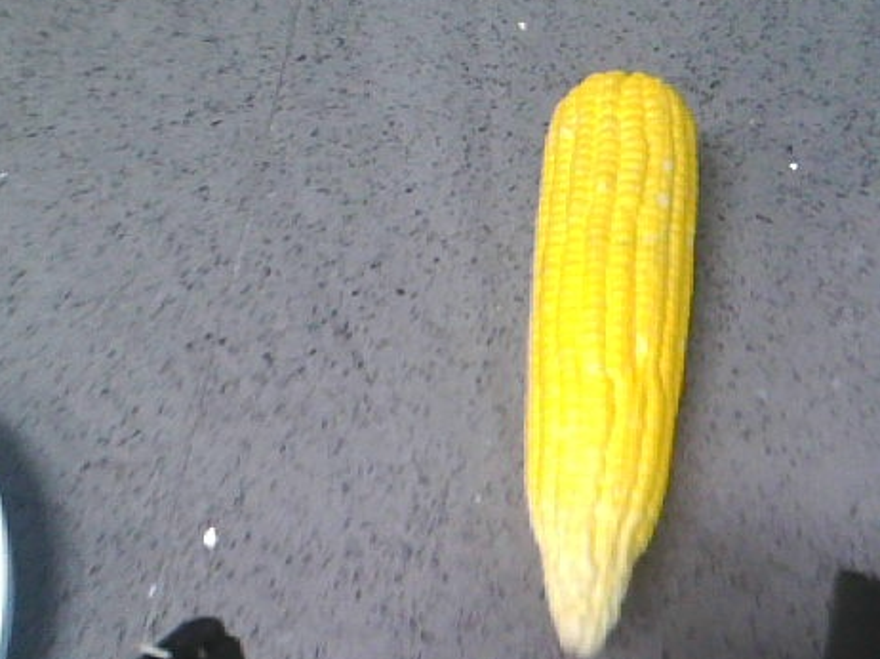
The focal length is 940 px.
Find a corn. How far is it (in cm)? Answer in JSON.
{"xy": [620, 162], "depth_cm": 28.9}
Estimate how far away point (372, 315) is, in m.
0.322
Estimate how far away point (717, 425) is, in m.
0.304
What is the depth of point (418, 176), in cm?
34.5
